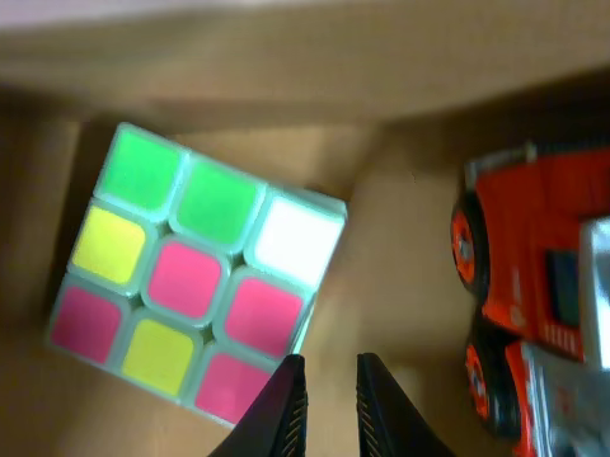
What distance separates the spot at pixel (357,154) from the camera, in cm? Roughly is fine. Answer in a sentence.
The spot at pixel (357,154) has a depth from the camera of 15 centimetres.
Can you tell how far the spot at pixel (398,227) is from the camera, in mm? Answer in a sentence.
The spot at pixel (398,227) lies at roughly 148 millimetres from the camera.
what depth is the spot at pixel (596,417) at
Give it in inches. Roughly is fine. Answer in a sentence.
The estimated depth of the spot at pixel (596,417) from the camera is 3 inches.
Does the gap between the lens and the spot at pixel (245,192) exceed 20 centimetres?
no
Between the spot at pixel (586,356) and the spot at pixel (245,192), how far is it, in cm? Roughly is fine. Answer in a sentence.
The estimated distance from the spot at pixel (586,356) to the spot at pixel (245,192) is 9 centimetres.
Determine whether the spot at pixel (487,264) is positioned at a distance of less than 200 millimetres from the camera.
yes
